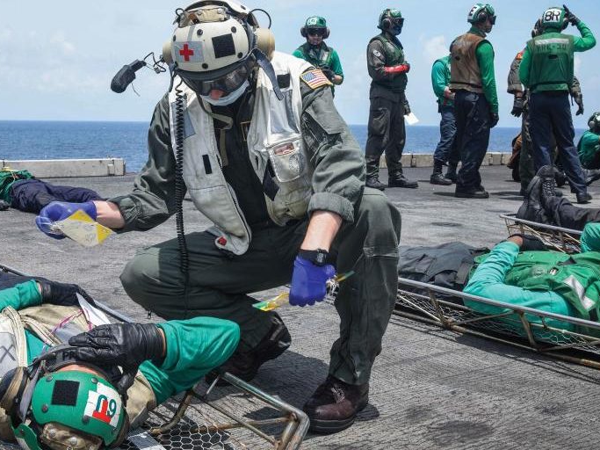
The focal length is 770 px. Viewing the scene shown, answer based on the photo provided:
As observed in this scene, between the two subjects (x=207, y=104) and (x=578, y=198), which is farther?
(x=578, y=198)

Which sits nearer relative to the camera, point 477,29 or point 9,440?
point 9,440

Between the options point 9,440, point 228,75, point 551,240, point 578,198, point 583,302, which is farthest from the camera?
point 578,198

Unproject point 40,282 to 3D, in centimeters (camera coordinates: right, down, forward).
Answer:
(-140, 31, 404)

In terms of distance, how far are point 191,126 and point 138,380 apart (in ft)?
4.57

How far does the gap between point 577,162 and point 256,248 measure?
8.79 meters

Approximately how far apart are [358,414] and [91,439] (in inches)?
60.2

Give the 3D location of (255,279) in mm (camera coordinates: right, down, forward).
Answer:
(-241, 290, 4099)

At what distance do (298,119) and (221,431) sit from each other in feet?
5.04

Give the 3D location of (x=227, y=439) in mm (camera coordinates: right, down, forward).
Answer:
(-326, 960, 3407)

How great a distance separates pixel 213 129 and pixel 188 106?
0.61 feet

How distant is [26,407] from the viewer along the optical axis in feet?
9.16

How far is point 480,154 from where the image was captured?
12.5 m

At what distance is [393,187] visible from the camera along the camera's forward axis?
46.6ft

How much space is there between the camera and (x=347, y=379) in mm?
3775

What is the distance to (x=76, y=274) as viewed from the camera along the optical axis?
6752 millimetres

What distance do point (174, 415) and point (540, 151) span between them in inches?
356

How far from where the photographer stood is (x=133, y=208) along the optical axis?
3870 mm

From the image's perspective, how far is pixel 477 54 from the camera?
1237cm

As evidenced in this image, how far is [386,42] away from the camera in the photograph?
12.6 meters

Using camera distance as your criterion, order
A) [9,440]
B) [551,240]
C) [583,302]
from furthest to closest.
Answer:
[551,240]
[583,302]
[9,440]

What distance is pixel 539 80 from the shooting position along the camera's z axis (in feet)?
37.2

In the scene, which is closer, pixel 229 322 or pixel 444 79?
pixel 229 322
